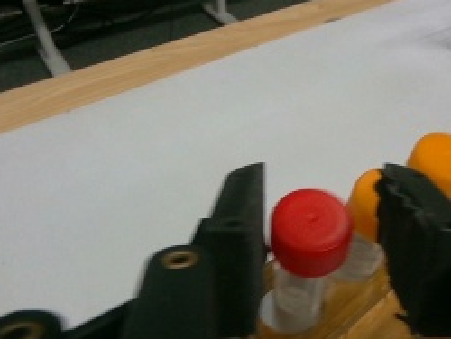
1. Ranked by vertical place in the image, with rank 1 nearest the top edge, which of the orange-capped tube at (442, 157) or the red cap at (311, 226) has the lower-numbered rank?
A. the orange-capped tube
B. the red cap
A
2. Under the rule 'ignore the orange-capped tube unless it is the nearer of it and the red cap at (311, 226) to the lens', is the orange-capped tube ignored?
A. yes
B. no
A
3. If the orange-capped tube tows the red cap at (311, 226) behind it, which way is the pair heading in the image, right or left?
A. left
B. right
B
4. If I'm facing the camera, should I look to my left or right of the orange-capped tube to find the red cap at (311, 226)?
A. right
B. left
A
